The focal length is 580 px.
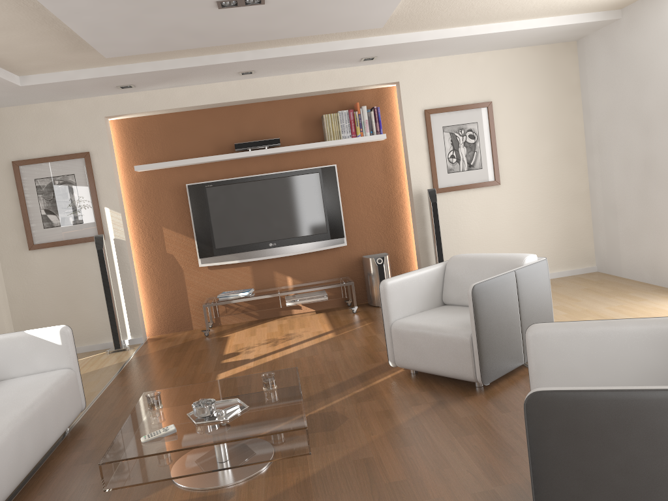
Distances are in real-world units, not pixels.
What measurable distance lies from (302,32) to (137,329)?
342cm

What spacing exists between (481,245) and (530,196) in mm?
758

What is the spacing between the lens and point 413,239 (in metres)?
6.45

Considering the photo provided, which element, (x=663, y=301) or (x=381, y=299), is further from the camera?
(x=663, y=301)

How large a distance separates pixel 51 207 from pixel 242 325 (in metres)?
2.23

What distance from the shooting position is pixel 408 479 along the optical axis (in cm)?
257

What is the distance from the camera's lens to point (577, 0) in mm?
4856

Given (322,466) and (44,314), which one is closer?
(322,466)

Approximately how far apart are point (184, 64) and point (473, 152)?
3.07 m

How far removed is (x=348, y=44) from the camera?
16.8 ft

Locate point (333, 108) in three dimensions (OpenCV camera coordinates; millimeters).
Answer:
(-4, -1523, 6211)

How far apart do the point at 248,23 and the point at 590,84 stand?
3862mm

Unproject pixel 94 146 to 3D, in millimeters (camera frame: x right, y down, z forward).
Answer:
(-2373, -1033, 5741)

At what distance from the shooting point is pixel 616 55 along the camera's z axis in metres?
5.54

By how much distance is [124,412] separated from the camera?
394 cm

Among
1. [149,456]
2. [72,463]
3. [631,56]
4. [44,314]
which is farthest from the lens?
[44,314]

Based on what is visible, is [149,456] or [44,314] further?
[44,314]

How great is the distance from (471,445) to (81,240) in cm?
449

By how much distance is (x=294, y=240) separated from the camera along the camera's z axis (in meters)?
6.20

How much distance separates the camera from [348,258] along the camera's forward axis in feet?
20.9

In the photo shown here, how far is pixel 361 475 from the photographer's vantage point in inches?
105

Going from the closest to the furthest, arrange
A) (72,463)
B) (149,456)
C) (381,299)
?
(149,456) → (72,463) → (381,299)

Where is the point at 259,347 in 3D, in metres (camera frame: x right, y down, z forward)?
(-0.66, 0.86, 5.16)
